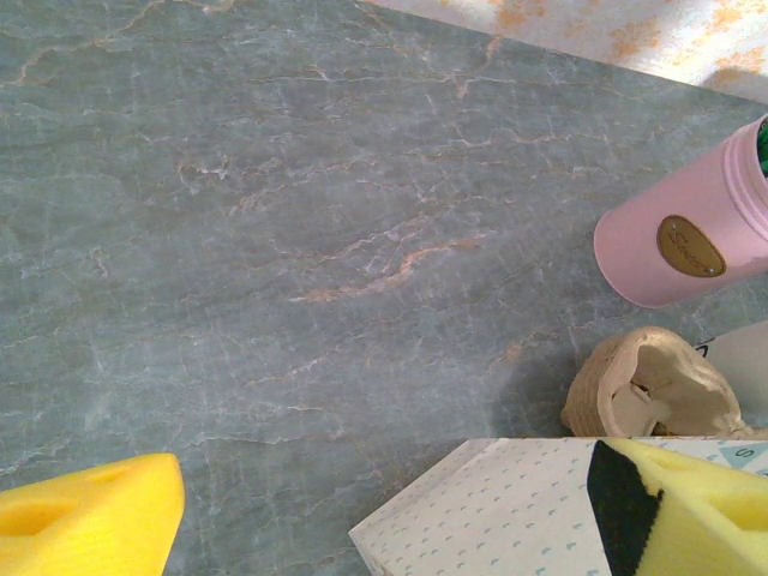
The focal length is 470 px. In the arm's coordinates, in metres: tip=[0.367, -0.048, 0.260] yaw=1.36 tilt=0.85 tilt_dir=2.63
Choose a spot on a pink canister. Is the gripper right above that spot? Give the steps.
Pink canister: pixel (678, 246)
Spot straight below the gripper: (273, 461)
Offset right in the image ≈ 0.291 m
Offset up in the image ≈ 0.155 m
Image right, in the arm's axes = (cos(yaw), sin(yaw)) = (cos(1.36), sin(1.36)) = (0.209, 0.978)
Image up, in the arm's axes = (-sin(yaw), cos(yaw)) = (-0.978, 0.209)
Move = offset right × image right + offset up × image up = 0.291 × (0.209, 0.978) + 0.155 × (-0.978, 0.209) = (-0.091, 0.317) m
Goal = tip + move = (0.367, -0.048) + (-0.091, 0.317) = (0.276, 0.269) m
Length of the move = √((-0.091)² + 0.317²) = 0.330 m
Lined up (within 0.02 m)? 0.330 ≥ 0.02, so no
